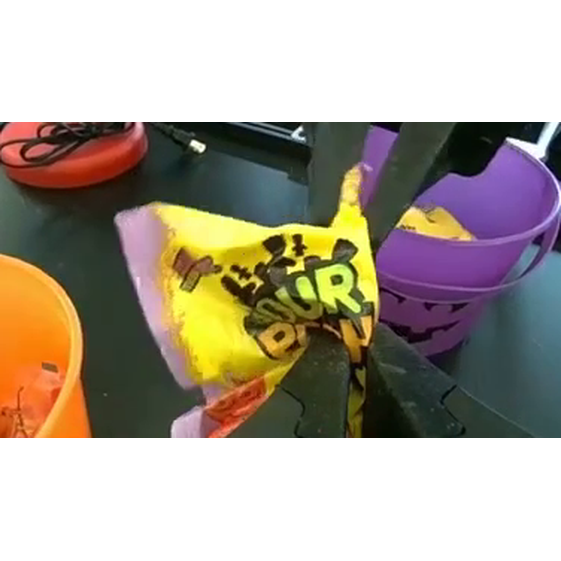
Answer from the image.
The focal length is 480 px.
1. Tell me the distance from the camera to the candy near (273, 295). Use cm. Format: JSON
{"result_cm": 10.7}
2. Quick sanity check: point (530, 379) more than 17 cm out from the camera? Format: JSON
{"result": true}
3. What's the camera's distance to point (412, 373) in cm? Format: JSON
{"result_cm": 7.7}
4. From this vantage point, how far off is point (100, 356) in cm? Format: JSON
{"result_cm": 32.9}
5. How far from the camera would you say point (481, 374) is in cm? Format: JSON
{"result_cm": 32.9}
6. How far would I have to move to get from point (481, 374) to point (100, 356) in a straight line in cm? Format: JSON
{"result_cm": 25.8}
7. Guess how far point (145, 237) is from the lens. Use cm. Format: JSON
{"result_cm": 12.2}
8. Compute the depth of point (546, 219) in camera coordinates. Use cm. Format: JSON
{"result_cm": 25.8}
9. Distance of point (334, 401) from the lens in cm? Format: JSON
{"result_cm": 6.9}
